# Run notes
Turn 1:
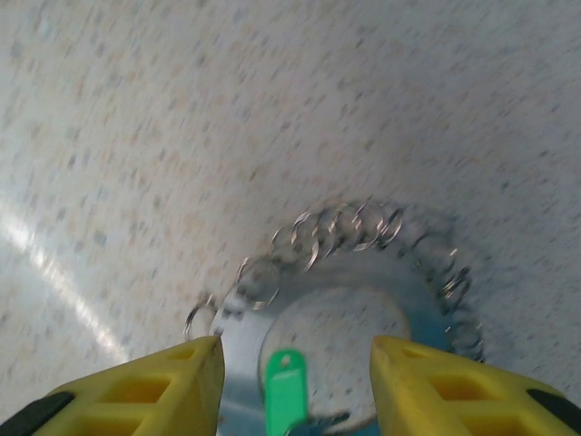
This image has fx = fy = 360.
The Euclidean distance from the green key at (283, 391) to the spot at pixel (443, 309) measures 0.10 metres.
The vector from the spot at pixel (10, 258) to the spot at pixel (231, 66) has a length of 0.12 metres.
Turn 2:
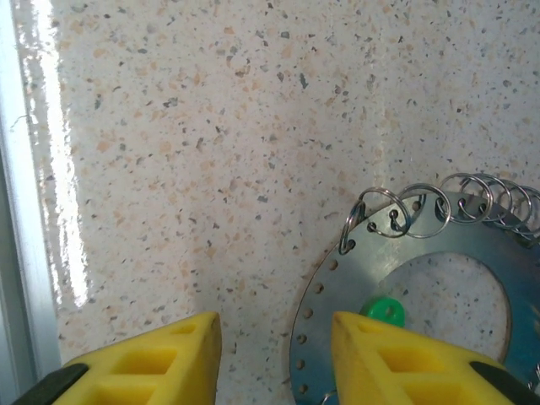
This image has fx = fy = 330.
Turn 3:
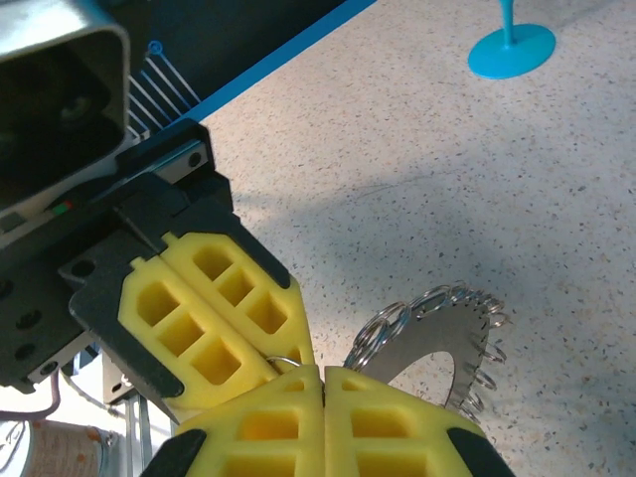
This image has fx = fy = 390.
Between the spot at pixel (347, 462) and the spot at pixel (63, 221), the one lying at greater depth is the spot at pixel (63, 221).
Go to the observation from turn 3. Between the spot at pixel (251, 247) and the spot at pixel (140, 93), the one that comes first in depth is the spot at pixel (251, 247).
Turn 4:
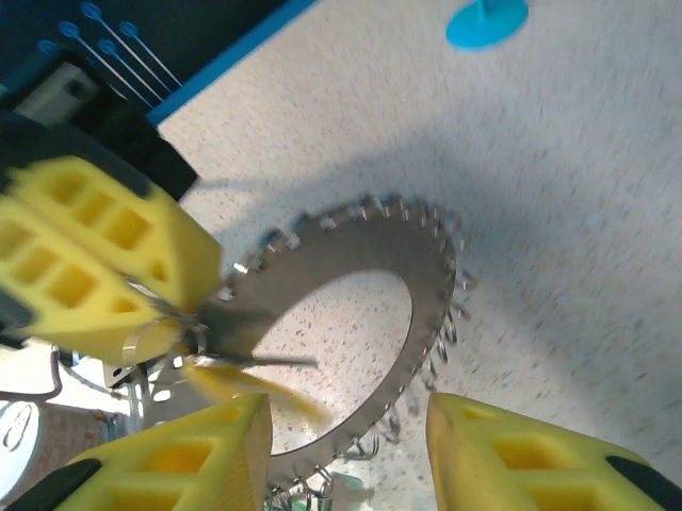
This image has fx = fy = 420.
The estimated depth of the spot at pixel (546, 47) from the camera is 0.35 metres.
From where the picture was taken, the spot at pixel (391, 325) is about 0.30 metres away.
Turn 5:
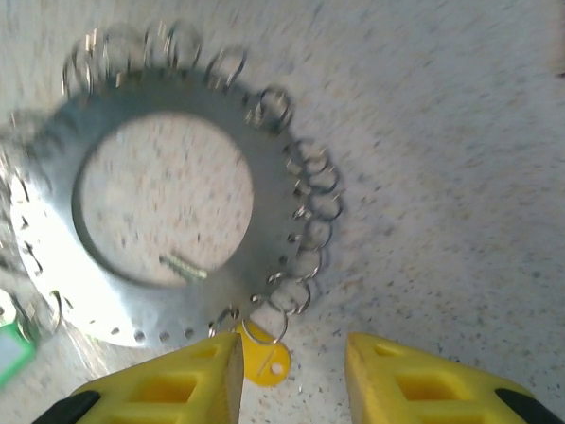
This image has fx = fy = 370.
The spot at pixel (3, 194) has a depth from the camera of 0.18 metres.
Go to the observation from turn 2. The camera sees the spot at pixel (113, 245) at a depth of 0.12 metres.
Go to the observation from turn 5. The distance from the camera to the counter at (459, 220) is 0.20 metres.
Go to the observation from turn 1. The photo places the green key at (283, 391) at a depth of 0.18 metres.
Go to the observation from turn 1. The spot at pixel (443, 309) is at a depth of 0.20 metres.
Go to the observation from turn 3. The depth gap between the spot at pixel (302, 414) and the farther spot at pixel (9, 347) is 0.04 metres.
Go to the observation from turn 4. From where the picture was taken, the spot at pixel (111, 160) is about 0.12 metres away.
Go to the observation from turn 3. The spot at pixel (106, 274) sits 0.10 metres from the camera.
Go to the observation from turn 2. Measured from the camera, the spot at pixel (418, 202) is 0.14 metres away.
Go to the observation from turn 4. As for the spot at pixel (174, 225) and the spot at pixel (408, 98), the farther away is the spot at pixel (408, 98).
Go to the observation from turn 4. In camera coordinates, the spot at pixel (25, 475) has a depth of 0.29 metres.
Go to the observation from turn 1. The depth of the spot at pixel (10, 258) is 0.15 metres.
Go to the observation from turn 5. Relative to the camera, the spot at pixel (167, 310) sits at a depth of 0.18 metres.
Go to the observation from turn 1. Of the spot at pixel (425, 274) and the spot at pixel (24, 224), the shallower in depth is the spot at pixel (24, 224).
